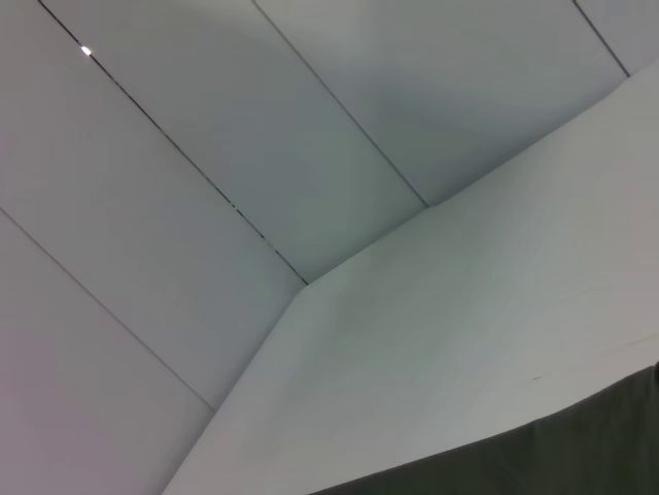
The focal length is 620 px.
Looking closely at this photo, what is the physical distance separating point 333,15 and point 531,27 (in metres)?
0.319

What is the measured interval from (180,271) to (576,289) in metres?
0.841

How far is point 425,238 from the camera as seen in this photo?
3.424ft

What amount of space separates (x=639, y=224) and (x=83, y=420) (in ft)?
2.809

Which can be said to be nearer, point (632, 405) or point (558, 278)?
point (632, 405)

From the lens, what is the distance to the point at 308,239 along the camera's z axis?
1346 mm

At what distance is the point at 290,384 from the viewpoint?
0.965 m

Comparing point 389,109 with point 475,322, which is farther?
point 389,109

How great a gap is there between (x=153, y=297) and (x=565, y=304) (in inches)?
32.16

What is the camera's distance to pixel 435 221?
1079 mm

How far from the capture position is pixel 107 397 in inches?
41.20

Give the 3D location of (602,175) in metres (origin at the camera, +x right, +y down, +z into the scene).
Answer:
(0.313, -0.087, 0.735)

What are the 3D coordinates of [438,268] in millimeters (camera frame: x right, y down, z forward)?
(147, 26, 888)

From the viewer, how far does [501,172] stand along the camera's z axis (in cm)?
103.0

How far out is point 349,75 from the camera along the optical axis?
1.091 metres

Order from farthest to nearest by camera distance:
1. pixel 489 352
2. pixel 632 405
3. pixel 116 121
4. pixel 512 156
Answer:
pixel 116 121
pixel 512 156
pixel 489 352
pixel 632 405

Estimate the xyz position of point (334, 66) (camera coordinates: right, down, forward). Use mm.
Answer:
(-2, -321, 1091)

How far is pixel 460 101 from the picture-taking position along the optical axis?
1.044m

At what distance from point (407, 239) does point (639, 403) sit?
730mm

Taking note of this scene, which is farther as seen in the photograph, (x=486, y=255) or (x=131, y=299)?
(x=131, y=299)

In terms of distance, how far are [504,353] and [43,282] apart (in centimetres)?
79.1

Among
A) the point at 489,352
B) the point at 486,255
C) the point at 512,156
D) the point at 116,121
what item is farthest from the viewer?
the point at 116,121

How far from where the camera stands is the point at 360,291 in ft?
3.533
